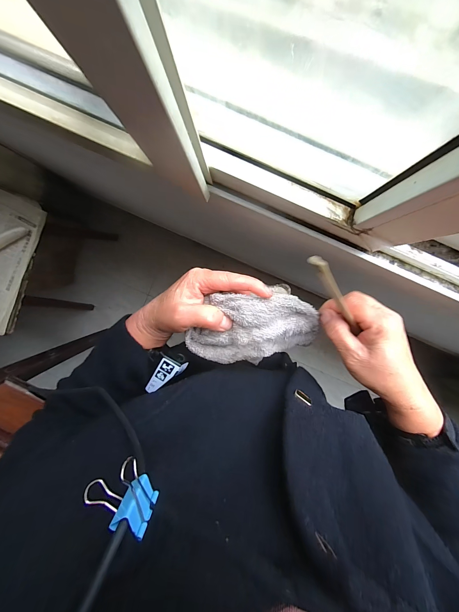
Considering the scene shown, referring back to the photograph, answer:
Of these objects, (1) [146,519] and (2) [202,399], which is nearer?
(1) [146,519]

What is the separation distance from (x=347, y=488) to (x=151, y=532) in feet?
0.49

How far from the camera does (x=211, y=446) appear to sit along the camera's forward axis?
20.2 cm

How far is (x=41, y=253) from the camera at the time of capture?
3.650 feet

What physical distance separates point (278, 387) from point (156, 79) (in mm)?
247

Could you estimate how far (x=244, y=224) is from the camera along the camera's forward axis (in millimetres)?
1108

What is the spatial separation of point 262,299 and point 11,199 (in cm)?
88.6

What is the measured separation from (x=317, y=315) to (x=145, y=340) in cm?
19.4

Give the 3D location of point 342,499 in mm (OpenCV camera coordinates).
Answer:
(83, 141, 197)

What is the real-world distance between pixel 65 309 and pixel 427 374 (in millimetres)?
1969

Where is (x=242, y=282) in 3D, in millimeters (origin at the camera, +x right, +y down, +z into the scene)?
(12, -23, 261)

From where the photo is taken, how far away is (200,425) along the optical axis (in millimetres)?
215

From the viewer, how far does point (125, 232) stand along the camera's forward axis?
130.5cm

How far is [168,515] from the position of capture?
14.9 cm

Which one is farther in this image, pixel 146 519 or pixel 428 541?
pixel 428 541

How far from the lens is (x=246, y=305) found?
26.2 cm

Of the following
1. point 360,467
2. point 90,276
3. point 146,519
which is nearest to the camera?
point 146,519

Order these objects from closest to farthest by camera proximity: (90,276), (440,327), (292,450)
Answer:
(292,450) → (440,327) → (90,276)

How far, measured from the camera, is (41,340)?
5.078ft

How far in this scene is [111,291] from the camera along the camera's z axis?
1.38m

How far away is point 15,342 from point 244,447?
1.68m

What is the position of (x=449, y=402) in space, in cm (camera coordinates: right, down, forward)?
(93.9, 41.0, 114.5)

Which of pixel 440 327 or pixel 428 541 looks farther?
pixel 440 327
